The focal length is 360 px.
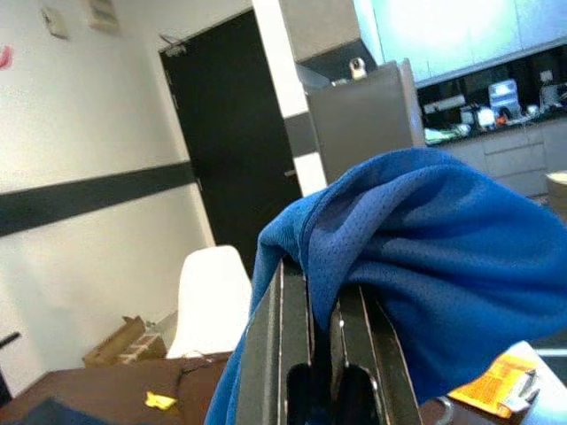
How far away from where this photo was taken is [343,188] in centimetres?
9.1

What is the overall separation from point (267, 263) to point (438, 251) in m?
0.044

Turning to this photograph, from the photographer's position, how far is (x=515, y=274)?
8.4cm

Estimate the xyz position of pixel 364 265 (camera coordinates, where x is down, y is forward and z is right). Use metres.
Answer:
(0.012, 0.084, 0.018)

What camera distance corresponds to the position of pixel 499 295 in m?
0.086

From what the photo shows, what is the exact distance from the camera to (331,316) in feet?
0.256

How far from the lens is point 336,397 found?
70 mm

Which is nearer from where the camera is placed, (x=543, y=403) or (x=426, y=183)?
(x=426, y=183)

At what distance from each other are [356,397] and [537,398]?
56.2cm

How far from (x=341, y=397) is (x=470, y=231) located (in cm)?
5.0

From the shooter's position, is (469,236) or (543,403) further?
(543,403)

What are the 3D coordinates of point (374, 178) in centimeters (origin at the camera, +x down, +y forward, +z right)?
(-0.9, 9.4, 2.3)

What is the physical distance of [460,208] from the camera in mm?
86

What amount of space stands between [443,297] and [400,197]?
2.5cm

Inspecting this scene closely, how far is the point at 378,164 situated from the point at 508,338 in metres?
0.051

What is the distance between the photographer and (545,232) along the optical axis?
8.5 cm

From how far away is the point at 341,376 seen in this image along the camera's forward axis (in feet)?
0.224

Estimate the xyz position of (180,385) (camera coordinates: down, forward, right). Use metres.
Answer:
(0.362, 0.757, -0.218)

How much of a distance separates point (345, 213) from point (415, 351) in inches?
1.50

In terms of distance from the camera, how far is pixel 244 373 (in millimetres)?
67

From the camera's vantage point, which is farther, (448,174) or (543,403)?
(543,403)
